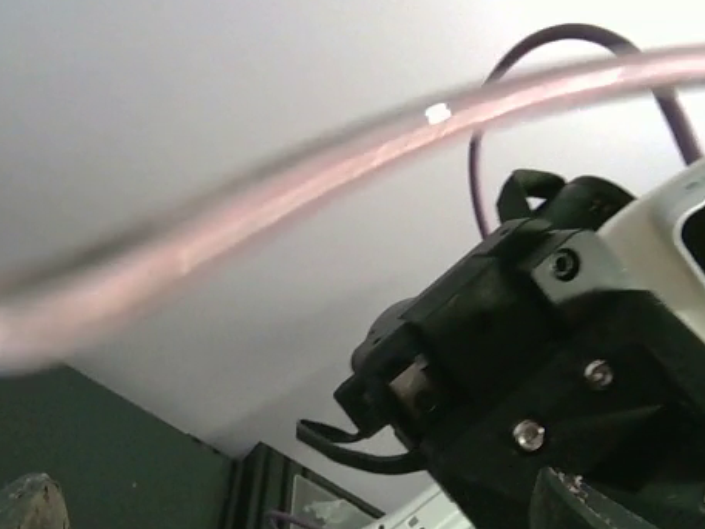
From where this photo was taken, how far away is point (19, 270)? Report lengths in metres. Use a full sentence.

The distance between the lens and point (19, 270) is 0.715 m.

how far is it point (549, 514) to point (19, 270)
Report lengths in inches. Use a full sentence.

Point (19, 270) lies at a distance from point (549, 514) of about 30.2 in.

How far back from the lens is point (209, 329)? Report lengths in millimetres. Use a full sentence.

The camera sees point (209, 329) at a depth of 756 mm.

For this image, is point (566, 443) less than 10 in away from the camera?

Yes

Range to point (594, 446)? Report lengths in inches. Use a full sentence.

From the lens, point (594, 446) is about 5.2 in away.

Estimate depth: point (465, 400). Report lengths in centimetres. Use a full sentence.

From the lens, point (465, 400) is about 14.7 cm away.

